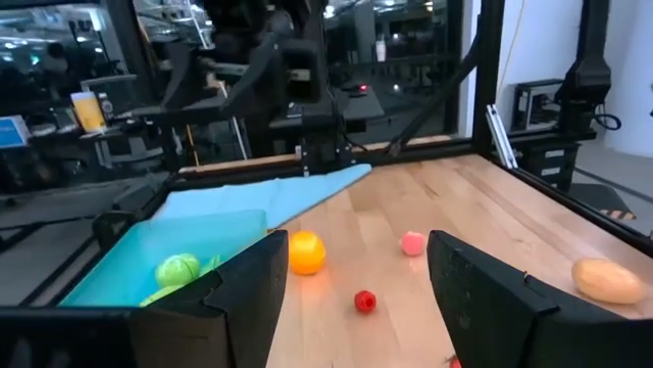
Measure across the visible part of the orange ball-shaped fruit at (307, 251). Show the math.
Actual span: about 5.5 cm
Edges: (307, 231), (307, 274)
Apparent span = 274 - 231 = 43 px
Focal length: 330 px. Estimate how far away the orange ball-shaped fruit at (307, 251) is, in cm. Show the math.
Depth = focal length * actual span / apparent span = 330 * 5.5 / 43 = 42.2 cm
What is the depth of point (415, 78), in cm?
384.7
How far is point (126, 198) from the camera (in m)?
2.872
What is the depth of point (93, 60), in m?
3.109
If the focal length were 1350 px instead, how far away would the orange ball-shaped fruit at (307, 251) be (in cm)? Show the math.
Depth = focal length * actual span / apparent span = 1350 * 5.5 / 43 = 172.7 cm
